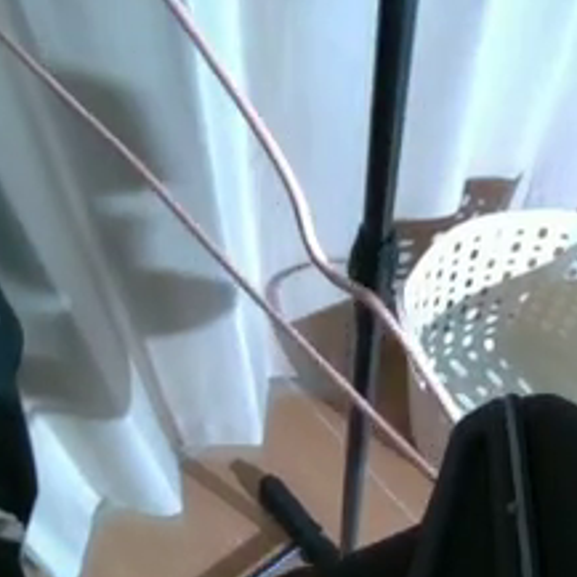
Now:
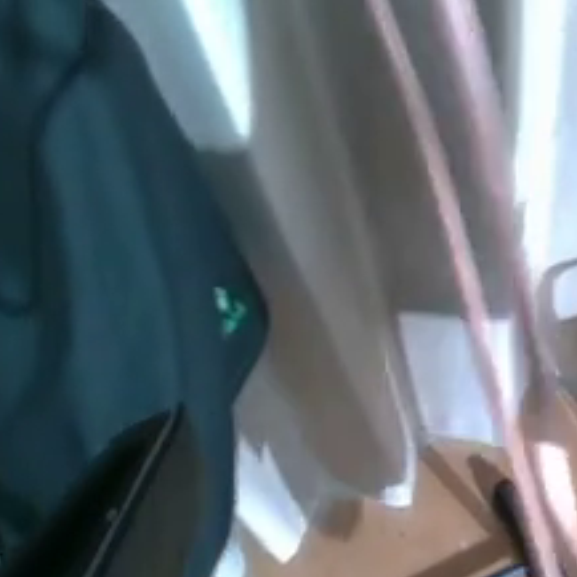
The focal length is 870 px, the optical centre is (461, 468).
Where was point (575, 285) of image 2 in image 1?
[294, 291]
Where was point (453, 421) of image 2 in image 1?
[207, 428]
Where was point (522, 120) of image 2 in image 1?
[223, 150]
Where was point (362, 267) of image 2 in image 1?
[103, 290]
